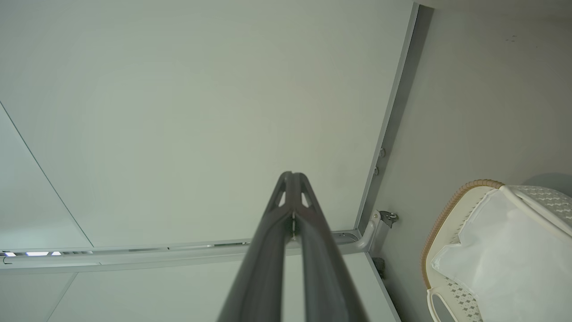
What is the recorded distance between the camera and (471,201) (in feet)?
1.321

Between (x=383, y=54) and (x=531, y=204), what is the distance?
1.831 feet

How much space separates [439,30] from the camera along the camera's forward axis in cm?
60.9

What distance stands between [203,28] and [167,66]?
0.470ft

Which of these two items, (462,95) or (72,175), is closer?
(462,95)

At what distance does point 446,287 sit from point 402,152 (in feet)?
1.577

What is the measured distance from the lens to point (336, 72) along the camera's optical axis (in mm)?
672

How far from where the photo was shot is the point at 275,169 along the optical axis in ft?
2.760

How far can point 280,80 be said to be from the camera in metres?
0.671

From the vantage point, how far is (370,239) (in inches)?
37.14

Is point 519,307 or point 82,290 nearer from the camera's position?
point 519,307

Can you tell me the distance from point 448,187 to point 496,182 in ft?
1.034

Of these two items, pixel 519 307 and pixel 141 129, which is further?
pixel 141 129

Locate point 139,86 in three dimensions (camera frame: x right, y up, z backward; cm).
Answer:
(-42.7, 26.1, -61.9)

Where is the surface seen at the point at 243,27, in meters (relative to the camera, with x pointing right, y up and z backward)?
(-0.118, 0.404, -0.584)

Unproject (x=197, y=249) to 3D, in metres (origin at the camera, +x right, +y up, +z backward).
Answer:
(-0.404, -0.327, -0.981)

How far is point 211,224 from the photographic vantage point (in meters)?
0.956

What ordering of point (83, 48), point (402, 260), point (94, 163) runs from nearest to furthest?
point (83, 48), point (94, 163), point (402, 260)

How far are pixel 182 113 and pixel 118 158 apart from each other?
28.4 centimetres

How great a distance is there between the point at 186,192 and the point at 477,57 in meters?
0.973

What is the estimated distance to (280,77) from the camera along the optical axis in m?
0.665

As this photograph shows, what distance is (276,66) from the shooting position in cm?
64.6

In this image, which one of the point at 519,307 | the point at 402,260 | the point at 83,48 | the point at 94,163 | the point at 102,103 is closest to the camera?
the point at 519,307
